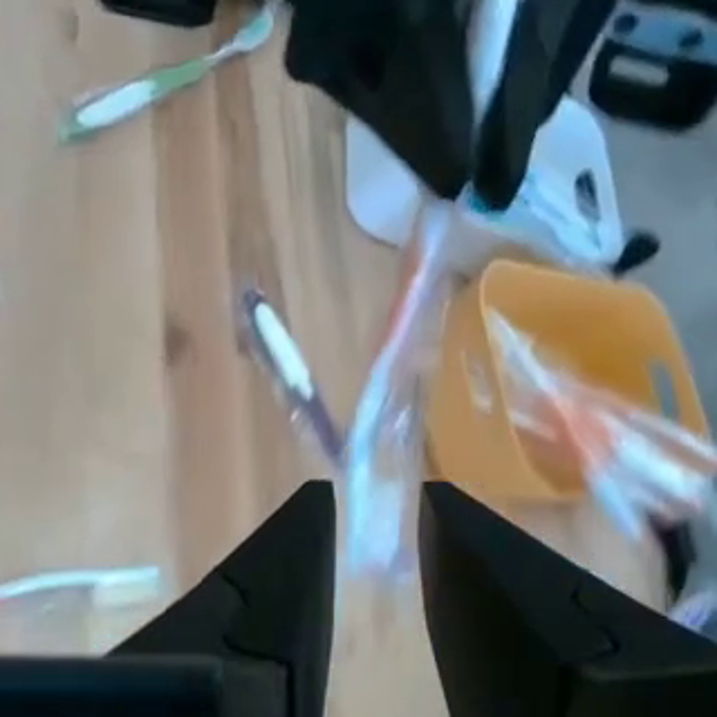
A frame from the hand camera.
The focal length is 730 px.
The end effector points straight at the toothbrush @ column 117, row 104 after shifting 12 centimetres to the left and 6 centimetres up.
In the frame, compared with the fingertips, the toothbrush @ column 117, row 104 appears higher.
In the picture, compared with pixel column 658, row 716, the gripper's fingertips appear higher.
